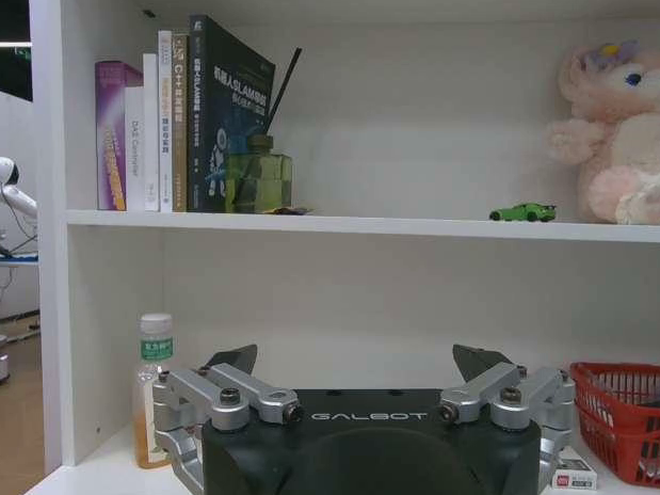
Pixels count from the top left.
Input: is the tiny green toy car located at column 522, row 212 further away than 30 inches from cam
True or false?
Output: False.
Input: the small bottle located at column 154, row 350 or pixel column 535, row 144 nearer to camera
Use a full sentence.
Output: Of the small bottle located at column 154, row 350 and pixel column 535, row 144, the shallower in depth is the small bottle located at column 154, row 350.
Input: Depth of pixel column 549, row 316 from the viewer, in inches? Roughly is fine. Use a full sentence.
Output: The estimated depth of pixel column 549, row 316 from the camera is 28 inches.
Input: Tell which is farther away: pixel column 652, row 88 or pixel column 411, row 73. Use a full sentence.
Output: In terms of distance to the camera, between pixel column 652, row 88 and pixel column 411, row 73 the larger belongs to pixel column 411, row 73.
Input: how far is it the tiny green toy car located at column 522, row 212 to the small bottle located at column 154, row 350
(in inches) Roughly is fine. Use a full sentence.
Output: The tiny green toy car located at column 522, row 212 and the small bottle located at column 154, row 350 are 20 inches apart.
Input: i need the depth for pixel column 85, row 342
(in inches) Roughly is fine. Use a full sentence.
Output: Relative to the camera, pixel column 85, row 342 sits at a depth of 23 inches.
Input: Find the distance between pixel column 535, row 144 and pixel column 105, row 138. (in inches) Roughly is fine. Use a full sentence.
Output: Between pixel column 535, row 144 and pixel column 105, row 138, the distance is 26 inches.
